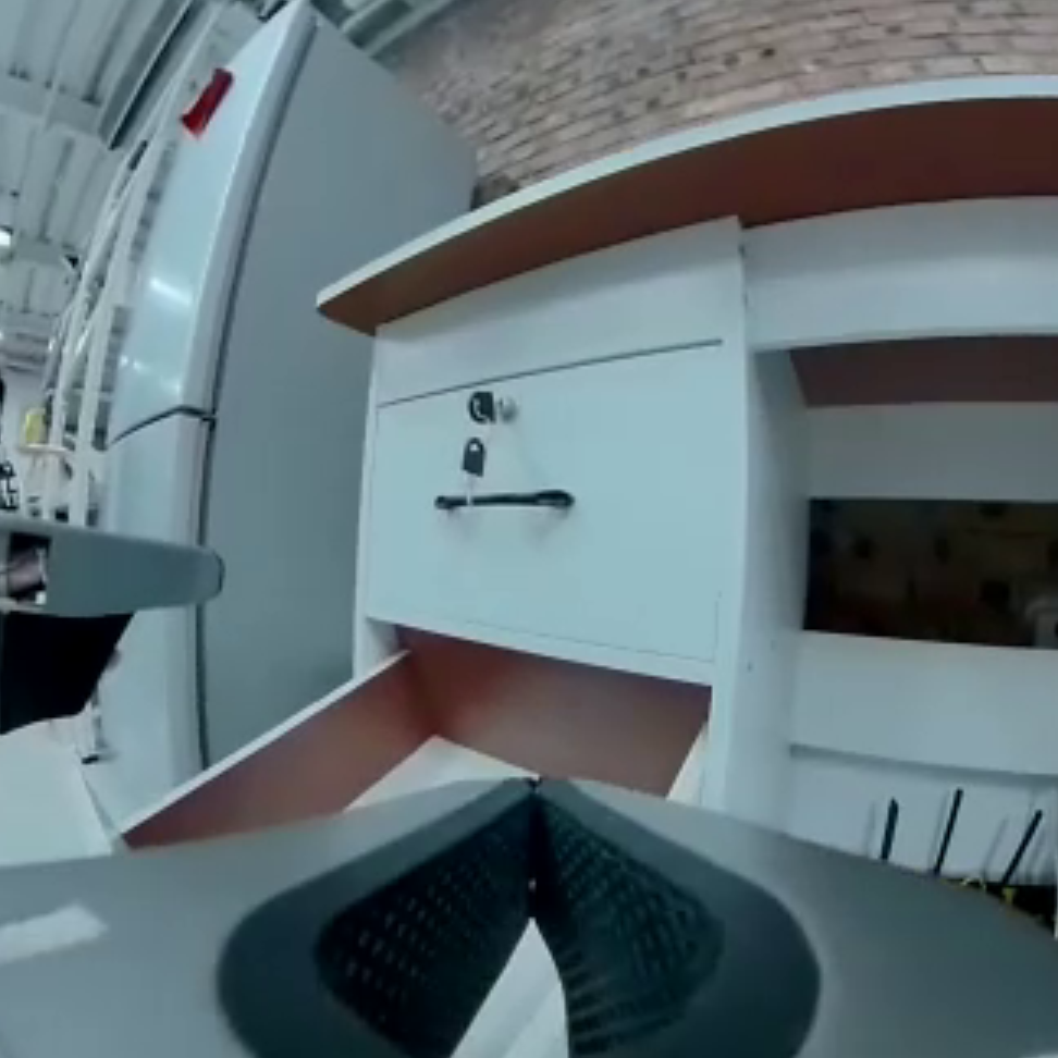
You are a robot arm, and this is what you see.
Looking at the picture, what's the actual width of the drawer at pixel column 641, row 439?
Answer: I'd say 17.4 centimetres.
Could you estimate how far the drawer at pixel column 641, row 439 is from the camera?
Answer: About 28.0 centimetres.
